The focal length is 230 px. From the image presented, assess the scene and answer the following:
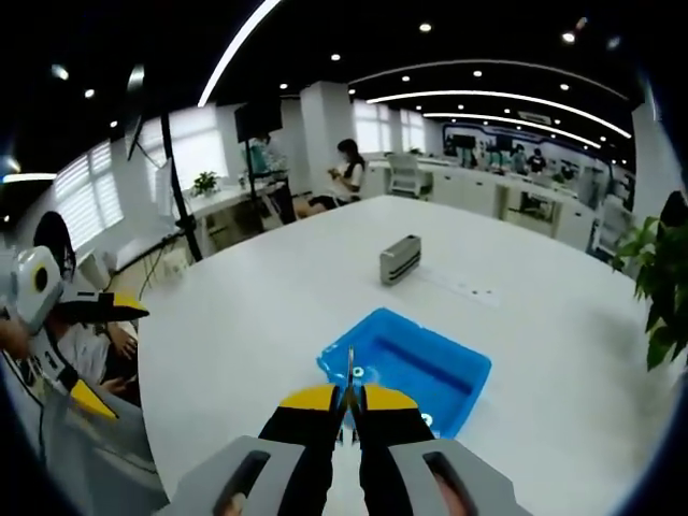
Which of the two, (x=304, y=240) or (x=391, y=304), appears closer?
(x=391, y=304)

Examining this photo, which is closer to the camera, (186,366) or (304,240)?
(186,366)

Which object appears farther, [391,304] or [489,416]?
[391,304]

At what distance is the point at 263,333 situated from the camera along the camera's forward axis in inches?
13.74

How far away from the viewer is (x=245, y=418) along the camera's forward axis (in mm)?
219

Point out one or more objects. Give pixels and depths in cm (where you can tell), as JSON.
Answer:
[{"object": "tweezers", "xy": [349, 371]}, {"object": "container", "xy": [414, 359], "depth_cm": 28.0}, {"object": "small pale ring", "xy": [428, 420]}]

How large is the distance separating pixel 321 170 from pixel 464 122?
4485 mm

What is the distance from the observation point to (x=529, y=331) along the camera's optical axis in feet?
0.94

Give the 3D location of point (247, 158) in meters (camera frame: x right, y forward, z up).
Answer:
(-0.787, 1.514, 0.939)

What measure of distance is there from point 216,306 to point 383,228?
529 millimetres

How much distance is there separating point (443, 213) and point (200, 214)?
189.2 cm

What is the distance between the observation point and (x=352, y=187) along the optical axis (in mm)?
2266

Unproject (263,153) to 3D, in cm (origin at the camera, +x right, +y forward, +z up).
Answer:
(-64.8, 151.1, 96.7)

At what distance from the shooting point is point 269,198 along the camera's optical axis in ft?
7.04

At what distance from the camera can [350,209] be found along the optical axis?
3.047 ft

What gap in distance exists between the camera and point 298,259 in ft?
1.85

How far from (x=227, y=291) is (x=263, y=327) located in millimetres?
173

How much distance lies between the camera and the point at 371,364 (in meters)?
0.28
